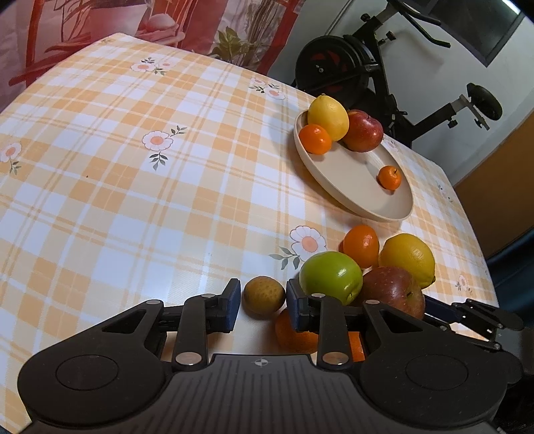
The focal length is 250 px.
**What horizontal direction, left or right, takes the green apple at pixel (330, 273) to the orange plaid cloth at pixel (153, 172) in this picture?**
Left

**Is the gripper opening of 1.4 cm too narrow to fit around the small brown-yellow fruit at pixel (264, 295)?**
Yep

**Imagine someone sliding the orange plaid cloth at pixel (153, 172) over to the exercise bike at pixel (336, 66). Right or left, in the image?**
Right

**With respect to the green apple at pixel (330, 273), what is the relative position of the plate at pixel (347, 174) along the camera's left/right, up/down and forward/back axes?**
Right: 6.4 cm / up: 9.9 cm / forward: 14.1 cm

